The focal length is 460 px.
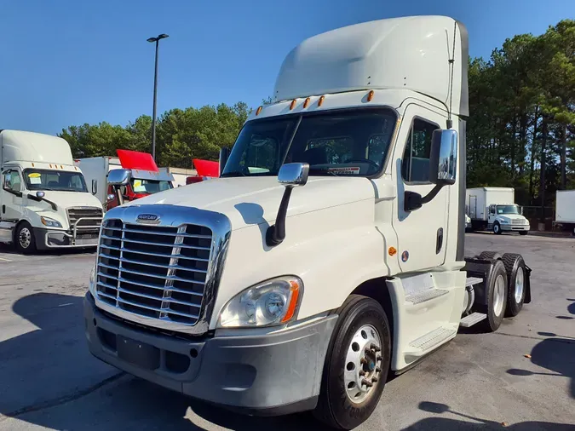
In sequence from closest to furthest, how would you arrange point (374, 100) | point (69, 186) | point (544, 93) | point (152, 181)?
point (374, 100)
point (69, 186)
point (152, 181)
point (544, 93)

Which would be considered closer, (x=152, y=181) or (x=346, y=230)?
(x=346, y=230)

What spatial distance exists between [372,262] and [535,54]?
1560 inches

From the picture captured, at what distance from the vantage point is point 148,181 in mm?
18328

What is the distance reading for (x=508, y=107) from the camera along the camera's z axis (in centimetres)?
3834

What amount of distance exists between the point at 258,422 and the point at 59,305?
15.9 ft

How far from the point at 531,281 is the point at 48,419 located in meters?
10.1

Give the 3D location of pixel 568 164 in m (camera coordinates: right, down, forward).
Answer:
(20.34, -3.67, 33.50)

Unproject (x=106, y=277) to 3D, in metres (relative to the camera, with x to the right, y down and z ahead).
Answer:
(-1.40, 0.48, 3.59)

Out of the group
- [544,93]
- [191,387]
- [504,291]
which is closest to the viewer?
[191,387]

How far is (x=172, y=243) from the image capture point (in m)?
3.06

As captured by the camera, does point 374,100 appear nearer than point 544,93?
Yes

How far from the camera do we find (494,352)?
17.8 ft

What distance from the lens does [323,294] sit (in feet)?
10.00

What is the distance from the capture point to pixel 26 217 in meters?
13.5

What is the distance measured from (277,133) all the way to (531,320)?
16.6ft

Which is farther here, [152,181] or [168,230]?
[152,181]

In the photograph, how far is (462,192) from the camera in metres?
5.07

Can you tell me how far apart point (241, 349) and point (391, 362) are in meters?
1.61

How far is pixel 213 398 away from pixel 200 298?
2.00 feet

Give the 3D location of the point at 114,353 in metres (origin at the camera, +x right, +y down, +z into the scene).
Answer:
(-1.28, 1.02, 3.42)

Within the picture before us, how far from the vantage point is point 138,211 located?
3.34 meters

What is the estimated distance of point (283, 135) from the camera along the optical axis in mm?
4492
